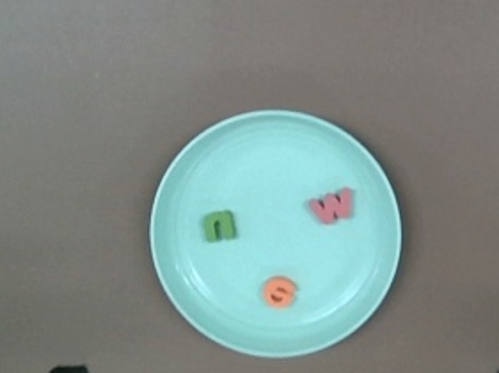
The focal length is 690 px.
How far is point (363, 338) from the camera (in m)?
0.574
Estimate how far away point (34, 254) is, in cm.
57.3
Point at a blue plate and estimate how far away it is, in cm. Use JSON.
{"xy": [251, 212], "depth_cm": 56.1}
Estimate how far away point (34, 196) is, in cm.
56.9
